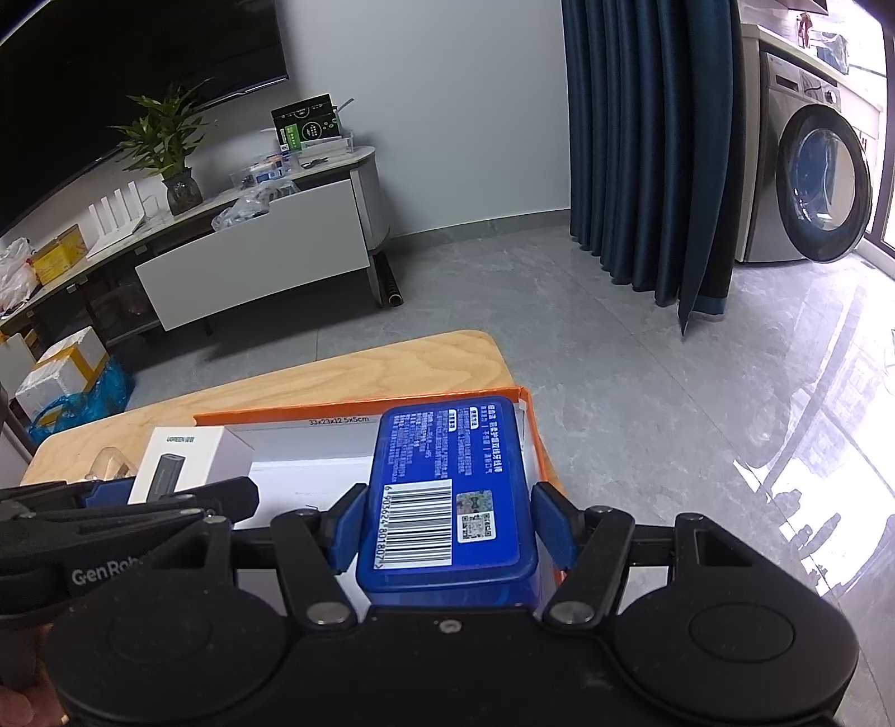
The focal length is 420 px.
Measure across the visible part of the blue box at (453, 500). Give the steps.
Physical span: about 5.0 cm
Opposite edges: (368, 500), (529, 501)
Span in pixels = sqrt((529 - 368)^2 + (501 - 500)^2) = 161 px
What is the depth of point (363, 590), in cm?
10.4
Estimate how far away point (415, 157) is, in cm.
125.2
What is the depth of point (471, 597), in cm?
10.3
